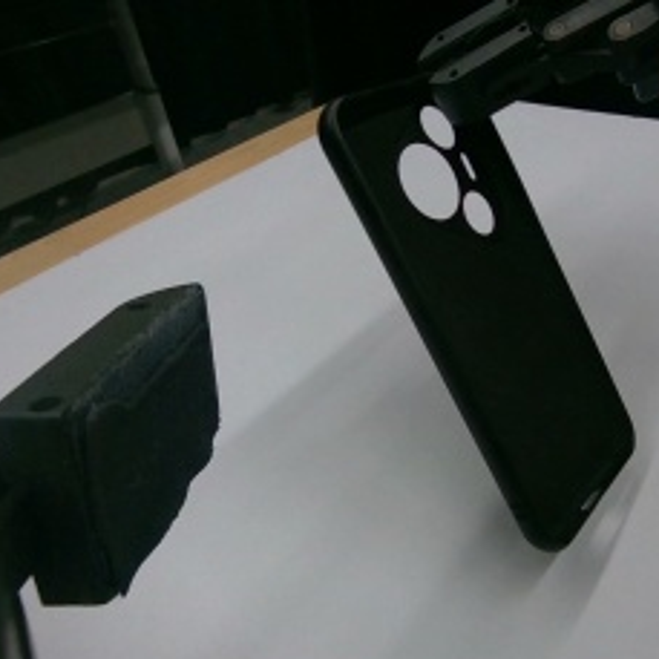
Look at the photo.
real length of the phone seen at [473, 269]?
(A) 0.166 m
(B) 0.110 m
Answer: A
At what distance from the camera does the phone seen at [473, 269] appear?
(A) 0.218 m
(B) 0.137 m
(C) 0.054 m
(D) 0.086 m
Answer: A
